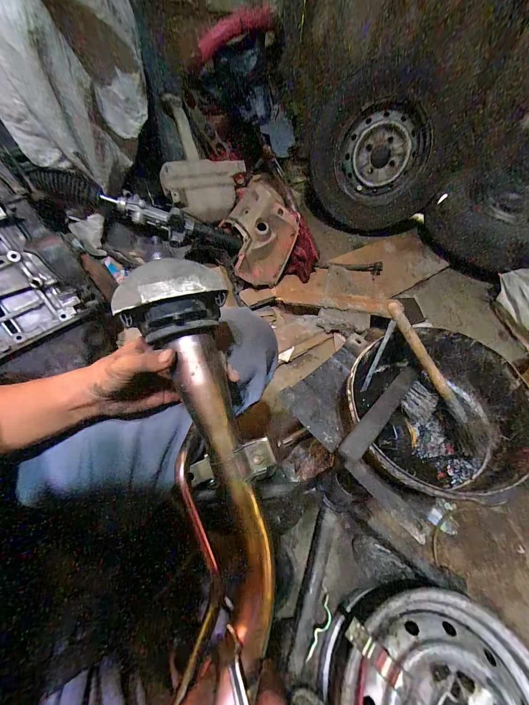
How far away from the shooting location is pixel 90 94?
60.9cm

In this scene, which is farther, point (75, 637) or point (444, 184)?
point (444, 184)

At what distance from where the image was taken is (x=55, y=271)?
61.5cm

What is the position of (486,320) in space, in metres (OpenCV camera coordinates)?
(0.805, -0.115, 1.018)

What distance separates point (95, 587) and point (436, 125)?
1.437 metres

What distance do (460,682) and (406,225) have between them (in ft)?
4.495

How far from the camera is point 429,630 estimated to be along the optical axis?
1.564ft

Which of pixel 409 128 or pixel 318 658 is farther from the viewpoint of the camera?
pixel 409 128

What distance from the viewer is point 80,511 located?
33.3 cm

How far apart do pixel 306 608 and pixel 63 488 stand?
45.6 cm

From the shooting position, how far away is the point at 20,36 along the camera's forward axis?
510 millimetres

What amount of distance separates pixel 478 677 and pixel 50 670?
603mm

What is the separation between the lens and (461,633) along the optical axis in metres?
0.480

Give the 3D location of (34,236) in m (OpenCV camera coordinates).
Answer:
(-0.486, -0.245, 0.593)

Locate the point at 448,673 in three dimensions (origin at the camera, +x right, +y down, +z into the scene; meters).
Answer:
(0.293, 0.511, 0.447)

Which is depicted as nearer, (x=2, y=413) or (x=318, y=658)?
(x=2, y=413)

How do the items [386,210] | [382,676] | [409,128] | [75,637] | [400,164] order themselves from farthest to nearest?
[386,210], [400,164], [409,128], [382,676], [75,637]

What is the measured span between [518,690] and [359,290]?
0.877 m

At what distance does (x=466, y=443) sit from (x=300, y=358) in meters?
0.592

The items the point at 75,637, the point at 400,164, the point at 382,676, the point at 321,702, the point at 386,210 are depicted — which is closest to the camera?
the point at 75,637

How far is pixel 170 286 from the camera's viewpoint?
21.5 centimetres

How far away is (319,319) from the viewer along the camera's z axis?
0.894 m

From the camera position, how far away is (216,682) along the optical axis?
0.668ft
